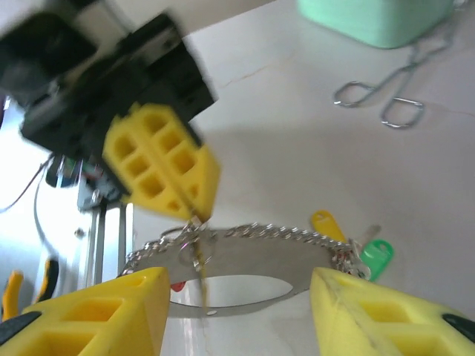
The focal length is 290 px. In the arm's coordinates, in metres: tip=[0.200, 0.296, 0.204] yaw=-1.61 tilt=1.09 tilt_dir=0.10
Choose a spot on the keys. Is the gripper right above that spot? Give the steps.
Keys: pixel (326, 221)
Going straight down, the gripper lands at: (296, 342)
Error right in the picture ≈ 0.041 m
Error up in the picture ≈ 0.105 m
Picture right, in the arm's axes = (cos(yaw), sin(yaw)) = (cos(-1.61), sin(-1.61)) = (-0.039, -0.999)
Picture up, in the arm's axes = (-sin(yaw), cos(yaw)) = (0.999, -0.039)
Move = error right * picture right + error up * picture up = 0.041 * (-0.039, -0.999) + 0.105 * (0.999, -0.039) = (0.103, -0.045) m
New position = tip + move = (0.200, 0.296) + (0.103, -0.045) = (0.303, 0.251) m
Length of the move = sqrt(0.103^2 + (-0.045)^2) = 0.112 m
Lined up (within 0.02 m)? 0.112 >= 0.02, so no
